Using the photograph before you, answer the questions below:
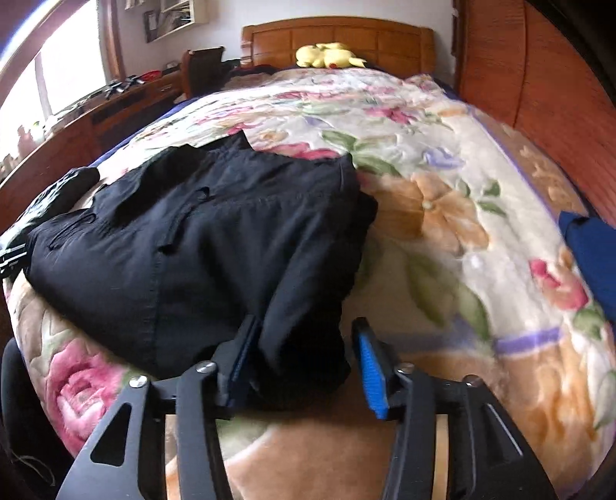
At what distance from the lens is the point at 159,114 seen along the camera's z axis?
1013 millimetres

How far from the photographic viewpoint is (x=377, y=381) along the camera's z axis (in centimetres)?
7.3

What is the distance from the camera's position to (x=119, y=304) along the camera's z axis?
141mm

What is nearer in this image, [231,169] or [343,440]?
[343,440]

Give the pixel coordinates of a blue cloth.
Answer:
[593,254]

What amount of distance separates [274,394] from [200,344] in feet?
0.205

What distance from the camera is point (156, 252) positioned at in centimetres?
16.8

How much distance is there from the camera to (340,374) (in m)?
0.122

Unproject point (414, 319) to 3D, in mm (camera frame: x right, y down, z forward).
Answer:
(84, 51, 175)

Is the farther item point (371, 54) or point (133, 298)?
point (371, 54)

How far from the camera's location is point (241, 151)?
0.971ft

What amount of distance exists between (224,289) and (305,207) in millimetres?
80

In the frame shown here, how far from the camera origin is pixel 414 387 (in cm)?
6.3

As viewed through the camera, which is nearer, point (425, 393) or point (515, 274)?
point (425, 393)

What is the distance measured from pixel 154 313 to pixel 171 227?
0.252ft

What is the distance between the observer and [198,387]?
0.062 meters

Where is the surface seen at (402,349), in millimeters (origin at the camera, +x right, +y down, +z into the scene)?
(68, 69, 157)

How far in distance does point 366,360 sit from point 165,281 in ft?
0.488
